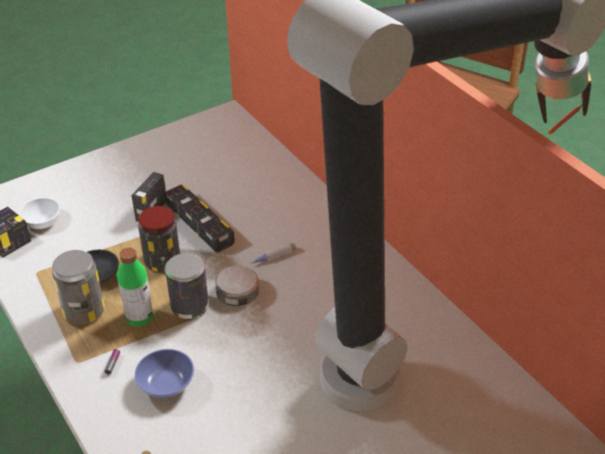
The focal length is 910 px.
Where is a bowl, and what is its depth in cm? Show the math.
Pixel: (164, 372)
Edges: (134, 373), (193, 373)
Span in the image = 193 - 134 = 59 px
Physical span ≈ 10.2 cm
Depth = focal length · physical span / span in the image = 910 · 10.2 / 59 = 157.3 cm
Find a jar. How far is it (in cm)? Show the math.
Pixel: (158, 237)
Edges: (141, 241), (177, 235)
Span in the image = √((177 - 141)² + (241 - 235)²) = 36 px
Physical span ≈ 7.0 cm
Depth = focal length · physical span / span in the image = 910 · 7.0 / 36 = 176.9 cm
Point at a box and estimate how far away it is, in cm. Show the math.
Pixel: (149, 194)
Edges: (134, 213), (164, 181)
Span in the image = √((164 - 134)² + (213 - 181)²) = 44 px
Physical span ≈ 9.6 cm
Depth = focal length · physical span / span in the image = 910 · 9.6 / 44 = 198.5 cm
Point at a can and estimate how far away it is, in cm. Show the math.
Pixel: (237, 285)
Edges: (215, 286), (259, 286)
Span in the image = 259 - 215 = 44 px
Physical span ≈ 8.3 cm
Depth = focal length · physical span / span in the image = 910 · 8.3 / 44 = 171.7 cm
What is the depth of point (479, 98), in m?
1.476
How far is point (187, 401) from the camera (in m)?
1.603
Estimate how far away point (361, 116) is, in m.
1.176
